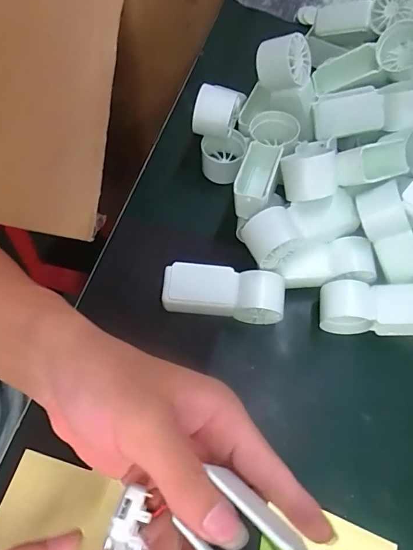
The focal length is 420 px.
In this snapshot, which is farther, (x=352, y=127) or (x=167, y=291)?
(x=352, y=127)

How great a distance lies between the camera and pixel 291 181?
1.020 ft

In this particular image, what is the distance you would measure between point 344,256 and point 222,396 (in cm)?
17.7

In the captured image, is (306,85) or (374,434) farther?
(306,85)

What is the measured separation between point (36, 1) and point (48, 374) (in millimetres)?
273

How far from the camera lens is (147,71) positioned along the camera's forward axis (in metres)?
0.451

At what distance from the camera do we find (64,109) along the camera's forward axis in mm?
331

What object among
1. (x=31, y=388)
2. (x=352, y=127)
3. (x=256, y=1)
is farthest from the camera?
(x=256, y=1)

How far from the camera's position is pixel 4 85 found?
335 millimetres

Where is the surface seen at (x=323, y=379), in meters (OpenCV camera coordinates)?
(0.094, 0.084, 0.325)

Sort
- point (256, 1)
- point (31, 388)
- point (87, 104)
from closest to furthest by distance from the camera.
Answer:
point (31, 388), point (87, 104), point (256, 1)

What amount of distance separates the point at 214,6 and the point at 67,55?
0.755 ft

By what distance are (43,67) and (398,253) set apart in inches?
12.08

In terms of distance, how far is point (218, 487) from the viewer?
0.583 feet

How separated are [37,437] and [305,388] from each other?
20.3cm

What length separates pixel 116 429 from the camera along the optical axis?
0.581 feet

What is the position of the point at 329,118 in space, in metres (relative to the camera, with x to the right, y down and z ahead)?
(0.108, -0.136, 0.364)

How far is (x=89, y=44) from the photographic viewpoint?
0.317 metres

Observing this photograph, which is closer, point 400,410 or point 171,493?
point 171,493

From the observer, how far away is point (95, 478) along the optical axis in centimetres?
29.0

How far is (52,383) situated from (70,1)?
27.0cm

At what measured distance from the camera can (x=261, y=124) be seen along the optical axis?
0.368 m

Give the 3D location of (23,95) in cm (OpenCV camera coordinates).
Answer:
(-14.0, -13.8, 33.4)
